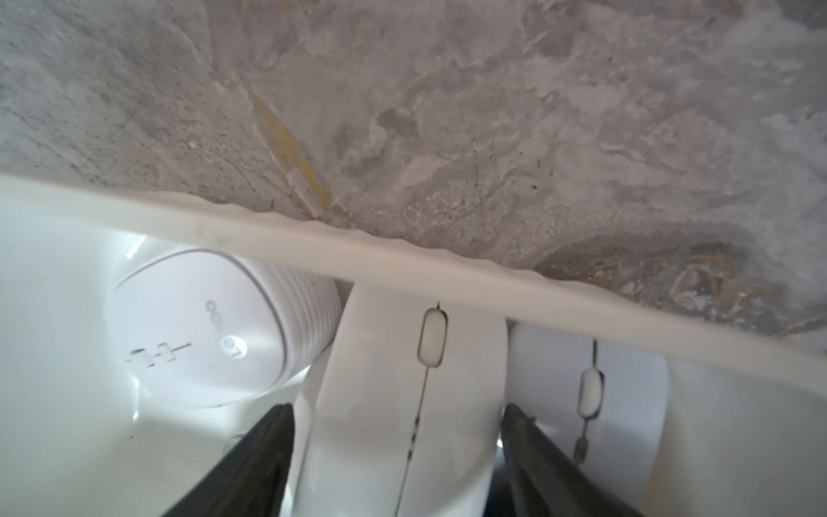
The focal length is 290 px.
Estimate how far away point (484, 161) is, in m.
0.105
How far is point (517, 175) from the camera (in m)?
0.105
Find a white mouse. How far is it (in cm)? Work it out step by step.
Pixel: (397, 455)
Edge pixels: (316, 397), (497, 434)
Size in pixels = √((497 − 316)² + (434 − 397)²) = 185 px
Actual size ≈ 5.2 cm
Distance from the camera = focal length × actual size ÷ size in pixels = 290 × 5.2 ÷ 185 = 8.2 cm
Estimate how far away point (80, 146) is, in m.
0.121
